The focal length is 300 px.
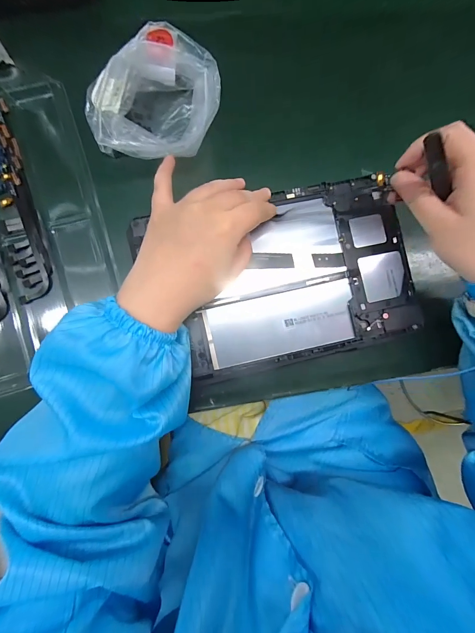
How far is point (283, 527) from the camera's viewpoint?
24.7cm

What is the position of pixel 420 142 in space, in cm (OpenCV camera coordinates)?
(13.0, -12.4, 21.6)

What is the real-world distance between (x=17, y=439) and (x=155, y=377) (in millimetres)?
131

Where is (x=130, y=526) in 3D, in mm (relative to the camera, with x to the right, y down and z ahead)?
(-84, 165, 239)

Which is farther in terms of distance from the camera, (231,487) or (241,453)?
(241,453)

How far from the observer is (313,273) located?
27.8cm

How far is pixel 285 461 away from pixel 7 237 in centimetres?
37.7

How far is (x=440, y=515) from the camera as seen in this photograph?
0.725 feet

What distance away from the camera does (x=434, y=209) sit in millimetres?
229

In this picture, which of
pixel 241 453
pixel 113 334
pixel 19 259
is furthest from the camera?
pixel 241 453

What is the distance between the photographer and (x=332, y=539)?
0.744ft

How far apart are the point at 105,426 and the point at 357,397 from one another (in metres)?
0.333

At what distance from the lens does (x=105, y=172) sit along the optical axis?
29.2 cm

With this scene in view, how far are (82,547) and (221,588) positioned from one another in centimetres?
10.6

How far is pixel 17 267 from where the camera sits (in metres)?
0.275

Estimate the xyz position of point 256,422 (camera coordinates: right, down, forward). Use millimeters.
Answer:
(26, 144, 413)

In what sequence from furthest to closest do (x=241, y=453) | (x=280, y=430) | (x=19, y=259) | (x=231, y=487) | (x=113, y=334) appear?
1. (x=280, y=430)
2. (x=241, y=453)
3. (x=231, y=487)
4. (x=19, y=259)
5. (x=113, y=334)

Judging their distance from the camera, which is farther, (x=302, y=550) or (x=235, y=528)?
(x=235, y=528)

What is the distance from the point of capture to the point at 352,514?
23.8cm

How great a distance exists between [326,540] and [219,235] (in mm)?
238

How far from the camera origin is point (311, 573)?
212 mm

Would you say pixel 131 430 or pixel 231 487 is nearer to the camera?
pixel 131 430

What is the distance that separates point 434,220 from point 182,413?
0.244 m
